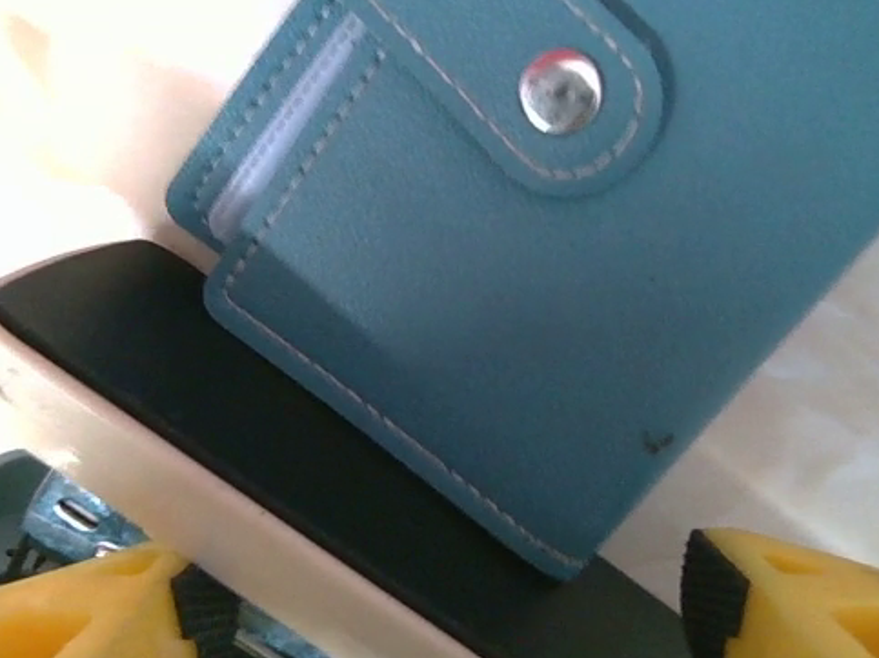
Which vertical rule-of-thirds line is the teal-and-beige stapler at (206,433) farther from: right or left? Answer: right
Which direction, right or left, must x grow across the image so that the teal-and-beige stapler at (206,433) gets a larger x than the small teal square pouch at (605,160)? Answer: left
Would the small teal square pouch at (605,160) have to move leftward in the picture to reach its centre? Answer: yes
